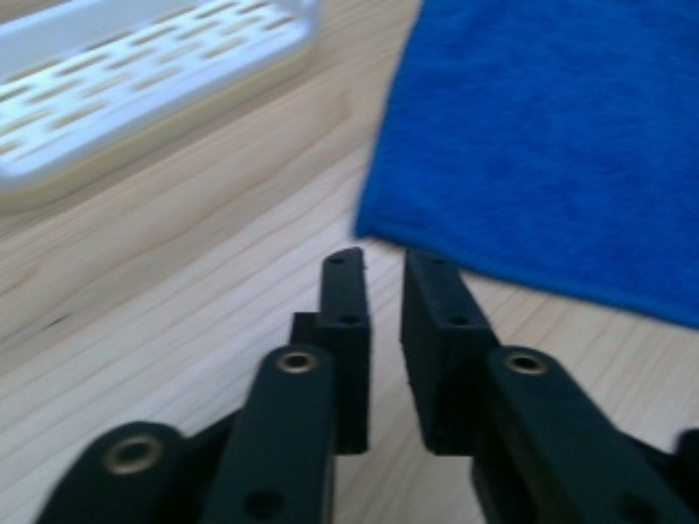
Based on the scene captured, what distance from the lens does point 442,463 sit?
0.398 ft

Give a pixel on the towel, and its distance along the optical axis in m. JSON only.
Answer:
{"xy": [614, 140], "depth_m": 0.195}

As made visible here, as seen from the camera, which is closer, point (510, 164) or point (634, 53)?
point (510, 164)

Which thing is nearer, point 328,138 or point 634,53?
point 328,138

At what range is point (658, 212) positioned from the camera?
17.5 centimetres

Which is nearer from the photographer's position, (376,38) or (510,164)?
(510,164)

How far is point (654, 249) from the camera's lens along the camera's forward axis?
16.5 cm

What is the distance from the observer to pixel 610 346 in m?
0.145

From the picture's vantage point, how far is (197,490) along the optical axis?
0.061 metres

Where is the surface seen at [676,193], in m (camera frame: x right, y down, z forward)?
(0.123, -0.026, 0.181)

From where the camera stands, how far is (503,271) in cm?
15.3

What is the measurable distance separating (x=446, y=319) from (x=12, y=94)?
7.16 inches

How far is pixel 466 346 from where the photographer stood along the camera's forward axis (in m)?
0.076

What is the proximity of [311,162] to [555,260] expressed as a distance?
0.304 ft

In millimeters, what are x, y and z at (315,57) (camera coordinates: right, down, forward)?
(-16, -93, 216)

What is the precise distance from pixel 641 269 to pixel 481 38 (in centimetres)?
13.4

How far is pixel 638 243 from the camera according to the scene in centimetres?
16.6

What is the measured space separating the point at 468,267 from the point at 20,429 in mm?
134
